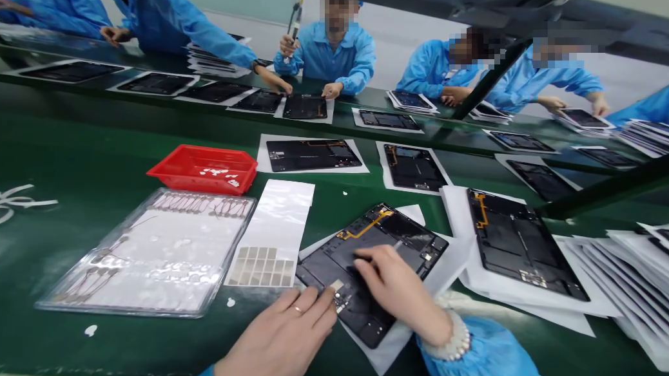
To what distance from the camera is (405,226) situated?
1.298 feet

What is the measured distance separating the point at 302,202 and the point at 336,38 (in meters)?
1.104

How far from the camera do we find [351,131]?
27.94 inches

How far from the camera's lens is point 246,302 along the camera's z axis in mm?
281

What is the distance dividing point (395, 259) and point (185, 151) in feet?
1.440

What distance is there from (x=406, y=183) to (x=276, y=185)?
0.328m

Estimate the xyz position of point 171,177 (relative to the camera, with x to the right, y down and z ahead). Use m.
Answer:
(-0.274, -0.024, 0.336)

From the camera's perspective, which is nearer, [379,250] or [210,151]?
[379,250]

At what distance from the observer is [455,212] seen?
0.428m

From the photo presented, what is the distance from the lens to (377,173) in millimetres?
534

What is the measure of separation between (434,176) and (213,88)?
90.2 centimetres

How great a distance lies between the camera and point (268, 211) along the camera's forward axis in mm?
368

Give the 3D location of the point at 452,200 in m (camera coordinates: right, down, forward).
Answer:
(0.264, 0.035, 0.452)

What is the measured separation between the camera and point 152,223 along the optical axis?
0.316m

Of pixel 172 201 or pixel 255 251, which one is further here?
pixel 172 201

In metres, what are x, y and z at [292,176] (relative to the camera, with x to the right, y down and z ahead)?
(-0.096, -0.035, 0.463)

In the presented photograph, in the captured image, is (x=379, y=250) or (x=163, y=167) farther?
(x=163, y=167)

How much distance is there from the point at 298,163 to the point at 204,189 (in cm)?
22.3

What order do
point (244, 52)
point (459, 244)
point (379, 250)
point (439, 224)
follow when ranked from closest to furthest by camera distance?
point (379, 250)
point (459, 244)
point (439, 224)
point (244, 52)

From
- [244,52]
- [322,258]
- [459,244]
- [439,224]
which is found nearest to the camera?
[322,258]

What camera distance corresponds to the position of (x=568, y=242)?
40.4cm

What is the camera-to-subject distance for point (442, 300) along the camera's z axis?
1.068 feet

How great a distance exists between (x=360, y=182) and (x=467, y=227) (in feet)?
0.806
